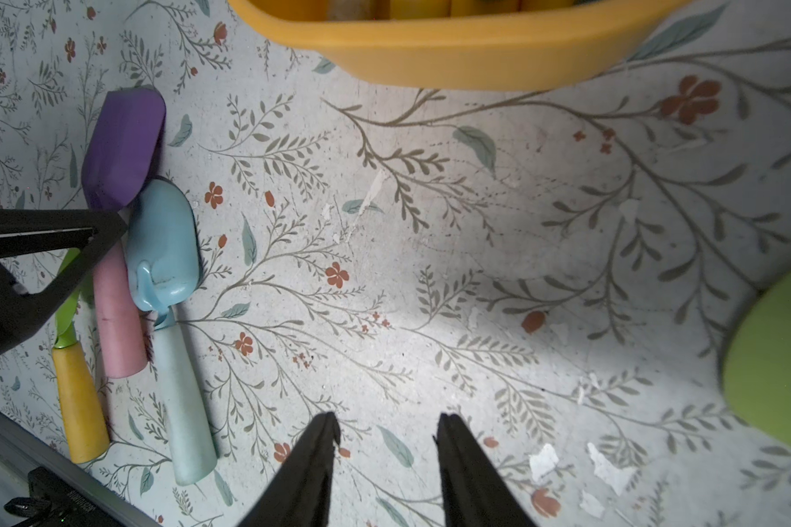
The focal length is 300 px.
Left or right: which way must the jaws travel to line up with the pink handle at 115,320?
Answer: Left.
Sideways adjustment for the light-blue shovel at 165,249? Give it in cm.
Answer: About 15.6 centimeters to the left, I think.
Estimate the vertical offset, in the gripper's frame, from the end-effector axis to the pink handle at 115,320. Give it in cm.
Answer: Move the gripper 4.9 centimeters down.
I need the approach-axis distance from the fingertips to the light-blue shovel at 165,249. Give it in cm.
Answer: Something like 12.4 centimeters.
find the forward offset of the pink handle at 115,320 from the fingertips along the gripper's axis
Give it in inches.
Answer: Roughly 4.5 inches.
